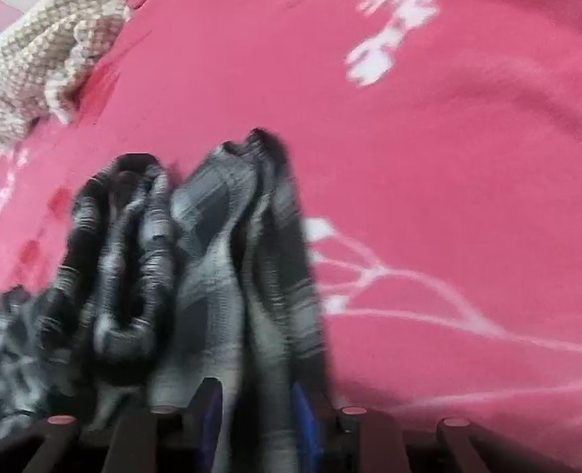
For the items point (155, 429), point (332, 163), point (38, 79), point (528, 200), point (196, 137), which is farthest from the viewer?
point (38, 79)

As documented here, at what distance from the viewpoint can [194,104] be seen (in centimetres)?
30.2

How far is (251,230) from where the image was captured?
0.636 ft

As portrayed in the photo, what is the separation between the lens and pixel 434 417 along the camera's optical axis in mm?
127

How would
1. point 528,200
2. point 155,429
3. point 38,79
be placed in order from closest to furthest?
point 155,429, point 528,200, point 38,79

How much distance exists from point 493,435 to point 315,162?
0.477 ft

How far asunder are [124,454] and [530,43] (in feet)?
0.563

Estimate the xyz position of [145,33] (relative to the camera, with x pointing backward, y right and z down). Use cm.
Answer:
(-41.4, -13.8, -20.5)

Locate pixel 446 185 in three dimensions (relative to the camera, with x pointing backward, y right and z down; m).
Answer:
(-0.154, 0.053, -0.019)

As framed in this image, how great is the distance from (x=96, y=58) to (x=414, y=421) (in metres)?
0.500

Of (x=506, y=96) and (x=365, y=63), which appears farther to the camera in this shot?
(x=365, y=63)

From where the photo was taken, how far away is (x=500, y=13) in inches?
5.96

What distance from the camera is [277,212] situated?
19.8 centimetres

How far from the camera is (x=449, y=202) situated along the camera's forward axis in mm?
152

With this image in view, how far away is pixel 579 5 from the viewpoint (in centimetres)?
12.3

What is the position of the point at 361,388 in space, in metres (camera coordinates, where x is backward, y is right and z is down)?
(-0.146, 0.024, 0.049)

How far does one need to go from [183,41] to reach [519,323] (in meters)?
0.330

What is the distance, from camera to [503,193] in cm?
13.7

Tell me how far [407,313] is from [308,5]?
0.195 meters

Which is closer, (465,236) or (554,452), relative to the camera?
(554,452)

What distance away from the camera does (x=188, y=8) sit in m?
0.368

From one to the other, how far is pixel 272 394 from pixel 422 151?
0.102 m

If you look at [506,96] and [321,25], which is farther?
[321,25]
